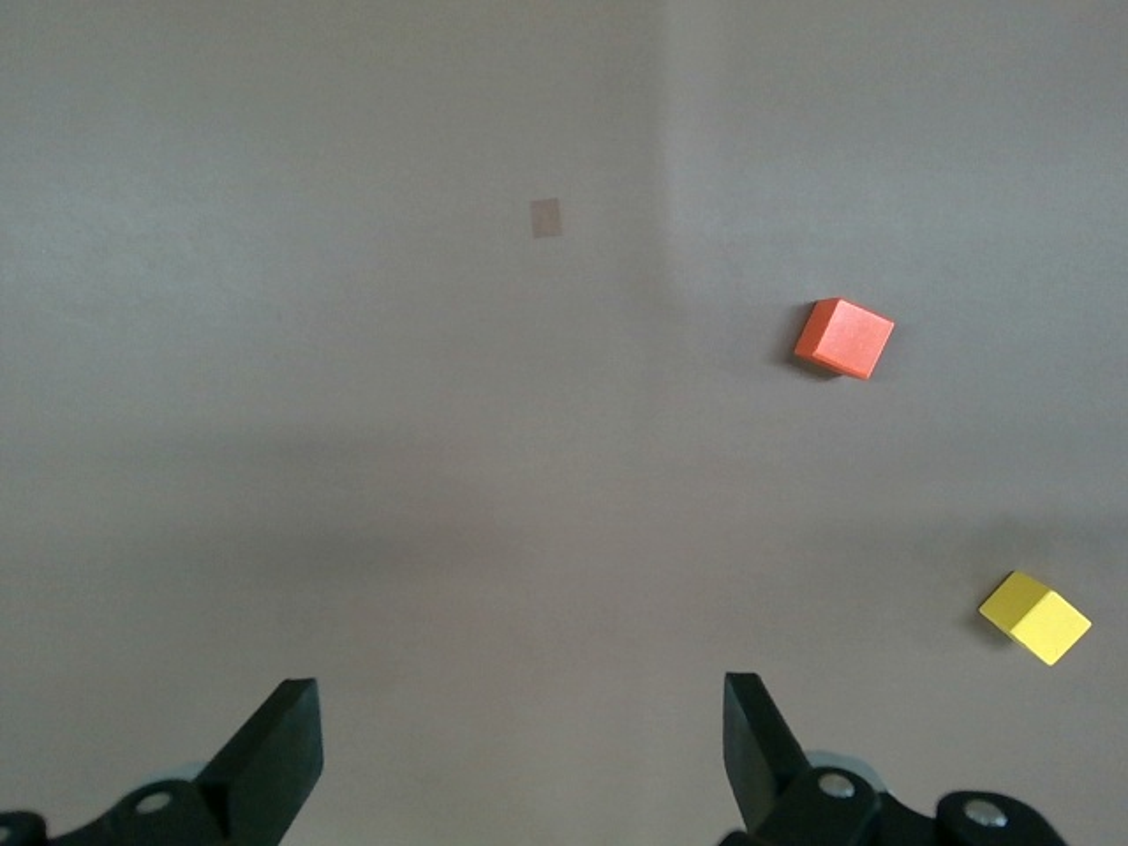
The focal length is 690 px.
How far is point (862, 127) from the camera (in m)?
0.544
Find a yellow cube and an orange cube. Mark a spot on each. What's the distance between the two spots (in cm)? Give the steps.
Yellow cube: at (1024, 607), depth ≈ 56.4 cm
Orange cube: at (843, 335), depth ≈ 52.5 cm
Gap in the image plane ≈ 27.8 cm
Depth gap = 56.4 − 52.5 = 3.9 cm
Distance = √(gap in the image plane² + depth gap²) = √(27.8² + 3.9²) = 28.1 cm
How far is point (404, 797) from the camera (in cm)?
63.2
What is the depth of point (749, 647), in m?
0.611
